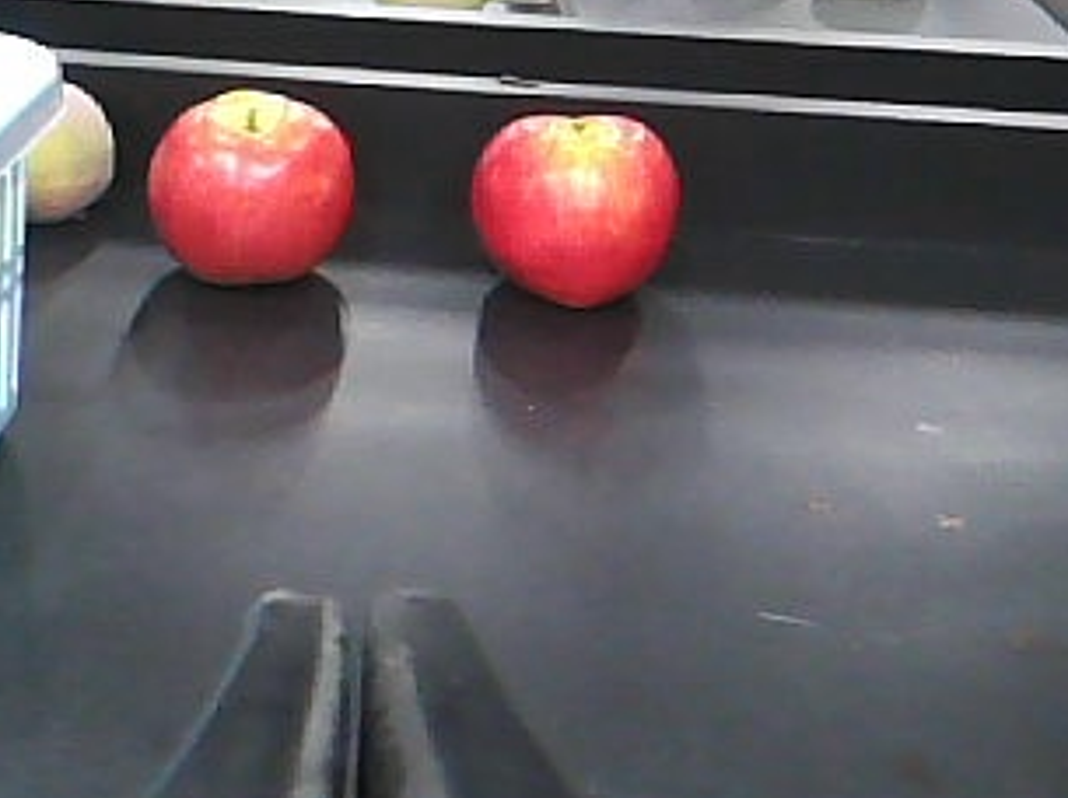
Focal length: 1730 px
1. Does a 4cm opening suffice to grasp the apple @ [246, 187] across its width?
no
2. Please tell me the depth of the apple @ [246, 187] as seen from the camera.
79cm
